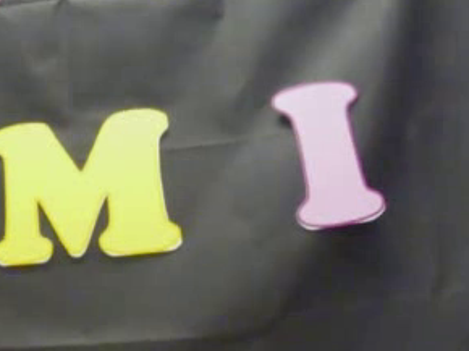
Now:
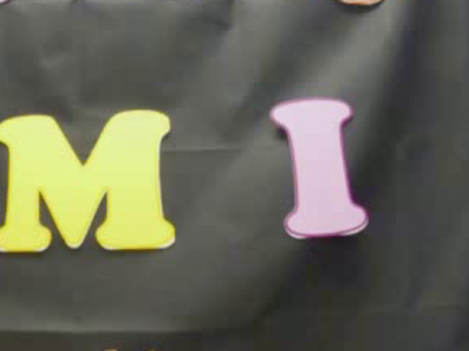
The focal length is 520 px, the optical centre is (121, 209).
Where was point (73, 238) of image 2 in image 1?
[76, 247]
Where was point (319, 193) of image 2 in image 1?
[330, 181]
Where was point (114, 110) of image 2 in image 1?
[109, 112]
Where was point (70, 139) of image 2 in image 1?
[65, 145]
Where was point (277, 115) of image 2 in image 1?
[279, 103]
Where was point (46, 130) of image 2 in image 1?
[40, 137]
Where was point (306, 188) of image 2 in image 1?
[316, 177]
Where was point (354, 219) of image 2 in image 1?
[371, 205]
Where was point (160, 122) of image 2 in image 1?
[158, 119]
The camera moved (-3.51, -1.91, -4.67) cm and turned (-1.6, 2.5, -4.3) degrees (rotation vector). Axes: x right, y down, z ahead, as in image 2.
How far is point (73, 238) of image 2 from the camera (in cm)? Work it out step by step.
Match in image 1: (76, 247)
Lens distortion: small
Corrected for the turn = (76, 247) rotated by (1.6, -2.5, 4.3) degrees = (51, 228)
Parallax in x = 51 − 73 = -22 px
Pixels from centre = 51 − 121 = -70 px
Depth = (focal length × move right − pixels from centre × move ahead) / parallax = (520 × (-3.51) − (-70) × (-4.67)) / (-22) = (-1825.2 − 326.9) / (-22) = -2152.1 / (-22) = 97.8 cm
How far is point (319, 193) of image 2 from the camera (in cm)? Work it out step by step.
Match in image 1: (330, 181)
Lens distortion: too large to triangulate
Depth by eye ≈ 91.8 cm
